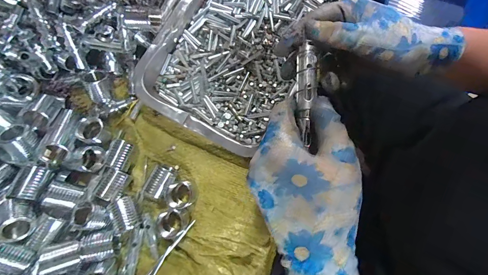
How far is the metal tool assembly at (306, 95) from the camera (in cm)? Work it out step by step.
Endpoints: (307, 41), (305, 146)
Physical size: about 9.0 cm
Size in pixels = sqrt((307 - 305)^2 + (146 - 41)^2) = 105 px
Focal length: about 280 px
Distance from the camera = focal length * physical size / size in pixels = 280 * 9.0 / 105 = 24.0 cm
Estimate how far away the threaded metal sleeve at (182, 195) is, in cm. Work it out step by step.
Endpoints: (164, 198), (196, 198)
Physical size: about 3.5 cm
Size in pixels = 196 - 164 = 32 px
Distance from the camera = focal length * physical size / size in pixels = 280 * 3.5 / 32 = 30.6 cm
